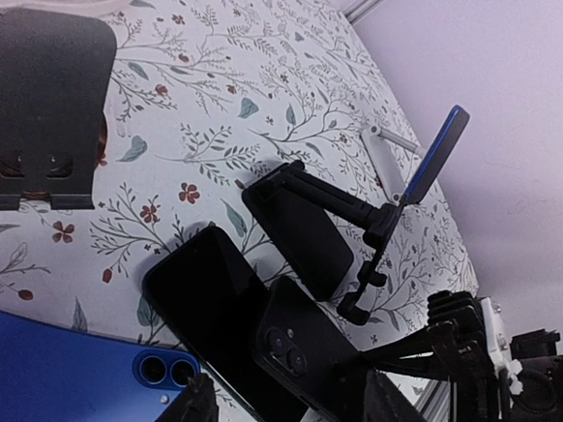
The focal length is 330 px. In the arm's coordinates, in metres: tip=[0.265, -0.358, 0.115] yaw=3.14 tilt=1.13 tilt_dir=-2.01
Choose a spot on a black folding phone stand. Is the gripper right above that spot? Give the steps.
Black folding phone stand: pixel (308, 231)
Where the gripper would land: (169, 384)
Gap right in the image ≈ 0.107 m
Gap up in the image ≈ 0.132 m
Image right, in the arm's axes = (cos(yaw), sin(yaw)) = (cos(3.14), sin(3.14)) = (-1.000, 0.002)
Image up, in the arm's axes = (-sin(yaw), cos(yaw)) = (-0.002, -1.000)
Move = gap right × image right + gap up × image up = 0.107 × (-1.000, 0.002) + 0.132 × (-0.002, -1.000) = (-0.107, -0.132) m
New position = tip + move = (0.265, -0.358) + (-0.107, -0.132) = (0.158, -0.490) m
Length of the move = √((-0.107)² + (-0.132)²) = 0.170 m
Lined up (within 0.02 m)? 0.170 ≥ 0.02, so no
